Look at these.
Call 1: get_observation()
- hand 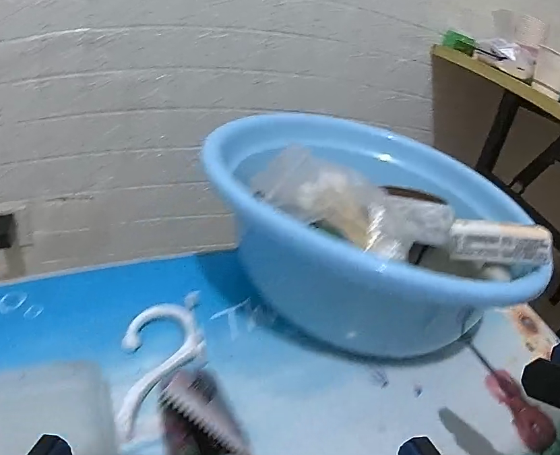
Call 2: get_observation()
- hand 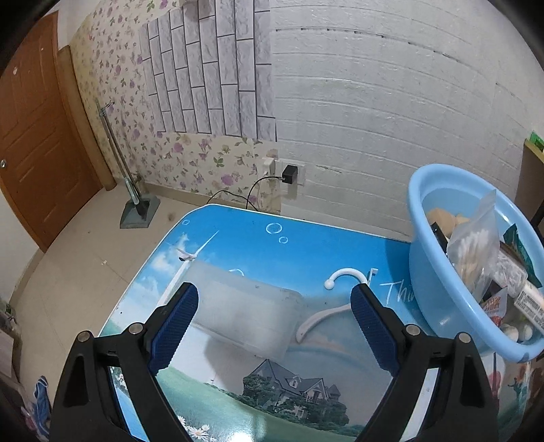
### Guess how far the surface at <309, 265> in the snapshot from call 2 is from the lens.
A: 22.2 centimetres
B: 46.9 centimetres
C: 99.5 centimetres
A

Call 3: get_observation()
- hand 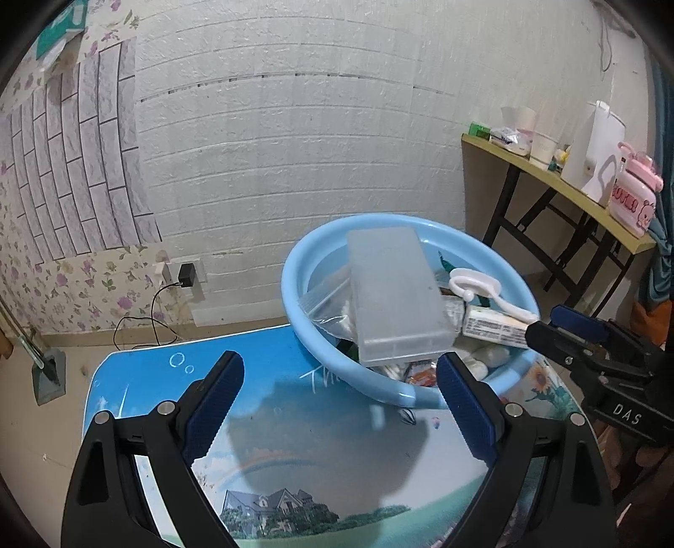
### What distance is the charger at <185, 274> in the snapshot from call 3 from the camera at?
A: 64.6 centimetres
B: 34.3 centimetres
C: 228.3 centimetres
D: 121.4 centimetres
A

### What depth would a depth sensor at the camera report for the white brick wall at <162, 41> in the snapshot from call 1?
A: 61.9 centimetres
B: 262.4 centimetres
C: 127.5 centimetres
A

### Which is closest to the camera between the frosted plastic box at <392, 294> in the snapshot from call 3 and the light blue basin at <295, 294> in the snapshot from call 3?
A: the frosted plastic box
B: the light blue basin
A

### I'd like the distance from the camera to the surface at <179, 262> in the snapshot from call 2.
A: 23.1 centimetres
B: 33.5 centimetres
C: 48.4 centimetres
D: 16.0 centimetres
A

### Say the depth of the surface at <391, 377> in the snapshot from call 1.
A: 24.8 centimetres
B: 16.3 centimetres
A

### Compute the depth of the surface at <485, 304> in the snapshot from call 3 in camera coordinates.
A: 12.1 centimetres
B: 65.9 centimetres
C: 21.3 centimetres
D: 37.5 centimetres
C

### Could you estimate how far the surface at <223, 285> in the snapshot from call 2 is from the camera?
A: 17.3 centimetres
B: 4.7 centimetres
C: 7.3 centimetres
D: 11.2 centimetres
A

